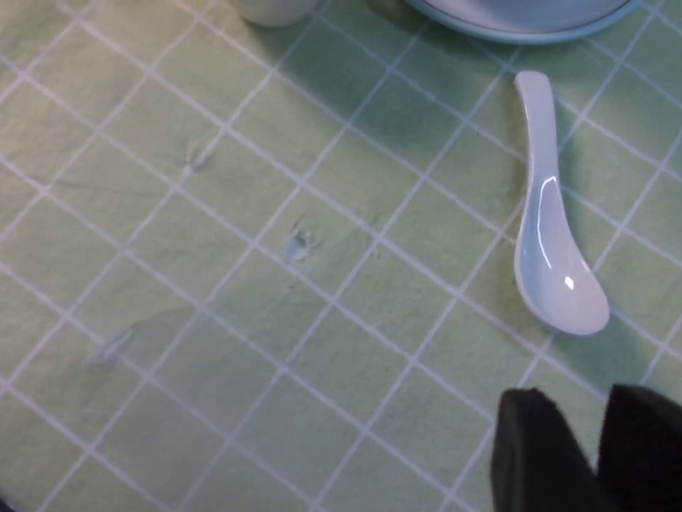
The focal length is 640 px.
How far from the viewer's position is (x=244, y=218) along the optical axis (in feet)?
1.05

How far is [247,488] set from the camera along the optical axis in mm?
290

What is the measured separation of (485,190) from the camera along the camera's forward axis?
1.091 ft

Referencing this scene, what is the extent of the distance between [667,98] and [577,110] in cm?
5.2

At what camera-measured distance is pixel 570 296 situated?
304 mm

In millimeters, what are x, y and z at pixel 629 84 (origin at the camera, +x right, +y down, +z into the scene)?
(157, -93, 353)

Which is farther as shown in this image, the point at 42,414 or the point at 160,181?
the point at 160,181

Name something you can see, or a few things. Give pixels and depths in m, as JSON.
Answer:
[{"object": "spoon", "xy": [549, 242], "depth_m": 0.320}]

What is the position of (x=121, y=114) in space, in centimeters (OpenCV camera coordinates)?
(-11.1, -7.1, 32.7)

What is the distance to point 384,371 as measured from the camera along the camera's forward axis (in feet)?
1.01

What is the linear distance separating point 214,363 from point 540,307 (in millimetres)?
155

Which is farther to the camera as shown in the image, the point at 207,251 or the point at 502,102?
the point at 502,102

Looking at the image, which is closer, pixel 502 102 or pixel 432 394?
pixel 432 394

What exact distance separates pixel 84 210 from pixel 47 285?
0.04m

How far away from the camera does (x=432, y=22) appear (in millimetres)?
353

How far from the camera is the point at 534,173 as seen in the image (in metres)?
0.33

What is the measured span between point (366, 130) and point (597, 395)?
17.5 cm

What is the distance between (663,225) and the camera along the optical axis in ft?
1.10
